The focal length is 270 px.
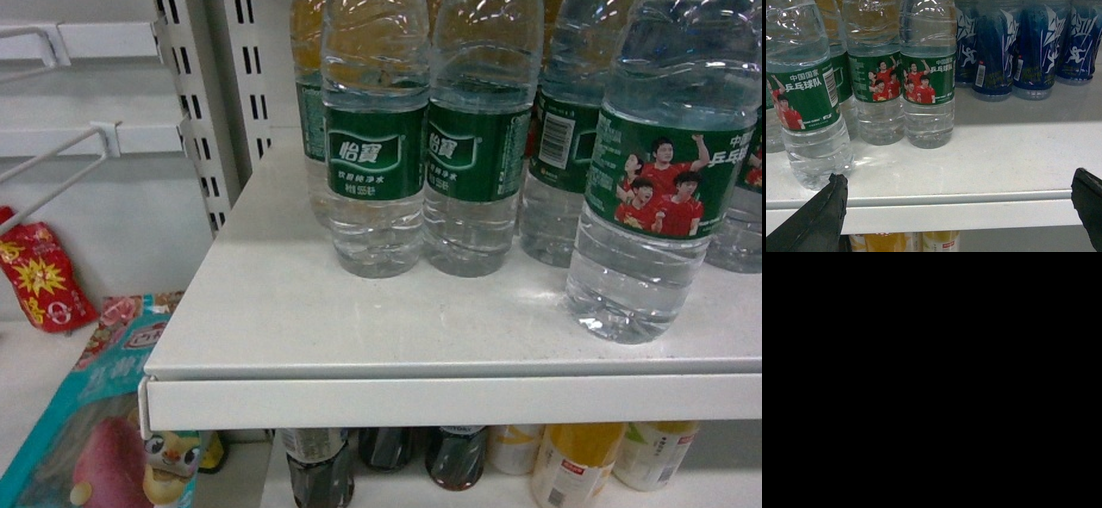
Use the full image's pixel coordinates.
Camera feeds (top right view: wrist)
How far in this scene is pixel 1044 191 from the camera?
0.907 feet

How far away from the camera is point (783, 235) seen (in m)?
0.070

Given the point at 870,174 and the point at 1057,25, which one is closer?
the point at 870,174

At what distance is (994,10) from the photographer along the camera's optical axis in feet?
1.284

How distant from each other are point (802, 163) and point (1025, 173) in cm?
23.1

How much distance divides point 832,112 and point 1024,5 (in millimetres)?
324

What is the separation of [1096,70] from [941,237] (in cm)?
46.4

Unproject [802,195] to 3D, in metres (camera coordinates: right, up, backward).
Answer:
(-0.132, -0.070, -0.273)

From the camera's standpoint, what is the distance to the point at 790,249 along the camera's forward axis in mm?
65

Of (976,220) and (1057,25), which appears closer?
(976,220)

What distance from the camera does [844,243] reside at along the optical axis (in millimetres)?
492

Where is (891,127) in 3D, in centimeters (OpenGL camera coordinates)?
(-5.2, -0.2, -34.1)

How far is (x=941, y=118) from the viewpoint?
1.055 ft

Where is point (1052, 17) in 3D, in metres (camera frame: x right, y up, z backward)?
(0.174, 0.159, -0.394)

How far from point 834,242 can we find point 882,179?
0.209 metres

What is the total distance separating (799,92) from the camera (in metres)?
0.222

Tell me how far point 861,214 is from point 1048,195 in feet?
0.613

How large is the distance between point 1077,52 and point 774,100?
484 millimetres

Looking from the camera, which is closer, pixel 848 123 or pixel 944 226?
pixel 944 226

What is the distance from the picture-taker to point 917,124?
1.068 ft

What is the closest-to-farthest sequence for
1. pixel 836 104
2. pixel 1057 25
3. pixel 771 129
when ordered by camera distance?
pixel 836 104
pixel 771 129
pixel 1057 25

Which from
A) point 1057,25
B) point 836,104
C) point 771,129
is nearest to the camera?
point 836,104

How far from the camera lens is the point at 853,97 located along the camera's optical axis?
33.2 centimetres
